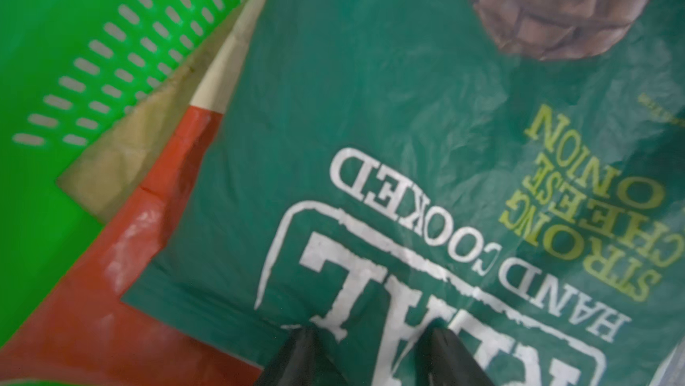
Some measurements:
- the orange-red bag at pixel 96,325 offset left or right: Left by 8.5cm.
